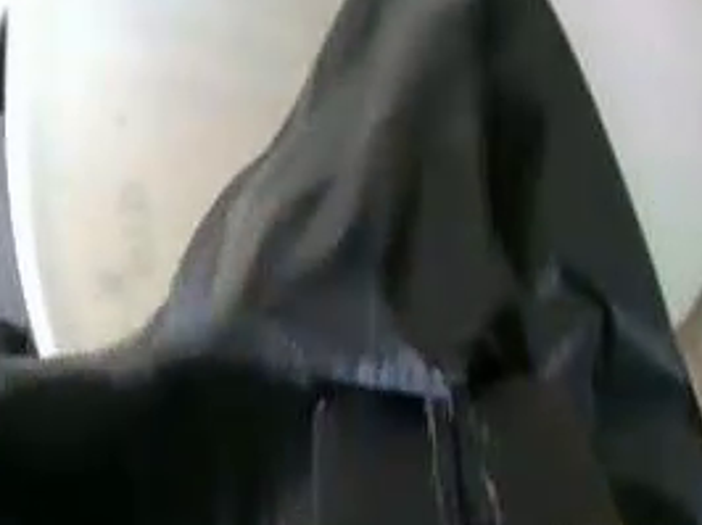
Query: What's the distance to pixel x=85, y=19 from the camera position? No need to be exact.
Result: Its depth is about 0.39 meters.
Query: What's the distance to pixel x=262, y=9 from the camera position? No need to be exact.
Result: Its depth is about 0.44 meters.
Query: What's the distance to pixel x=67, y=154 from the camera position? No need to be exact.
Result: Its depth is about 0.39 meters.
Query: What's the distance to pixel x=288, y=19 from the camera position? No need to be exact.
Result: Its depth is about 0.45 meters.
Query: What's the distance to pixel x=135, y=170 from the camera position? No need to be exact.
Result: Its depth is about 0.41 meters.
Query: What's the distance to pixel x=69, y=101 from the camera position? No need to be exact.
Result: Its depth is about 0.39 meters.
